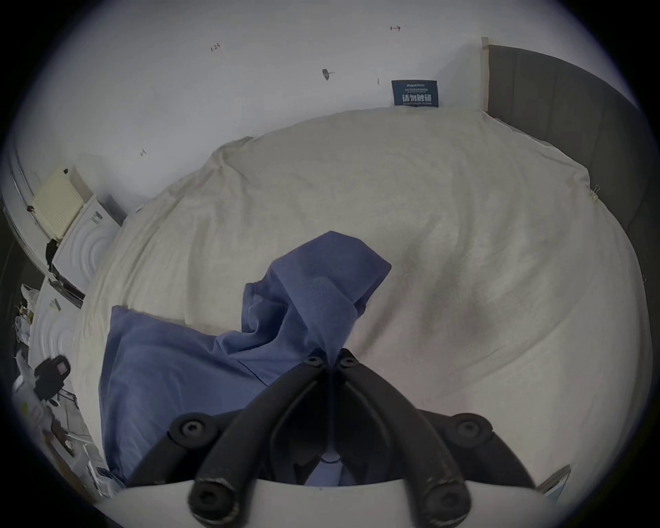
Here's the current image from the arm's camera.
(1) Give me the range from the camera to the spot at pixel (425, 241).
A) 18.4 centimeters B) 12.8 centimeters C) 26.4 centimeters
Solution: A) 18.4 centimeters
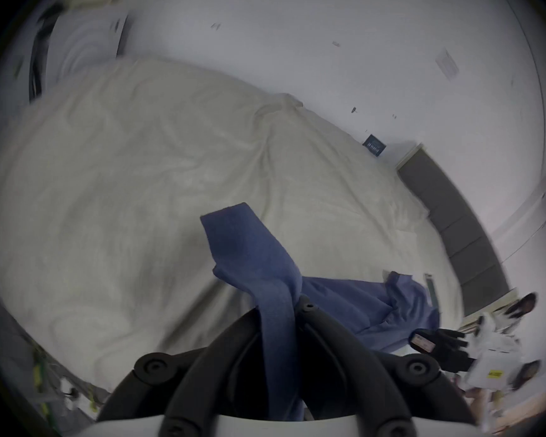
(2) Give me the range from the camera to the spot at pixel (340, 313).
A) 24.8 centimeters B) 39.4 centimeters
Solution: A) 24.8 centimeters
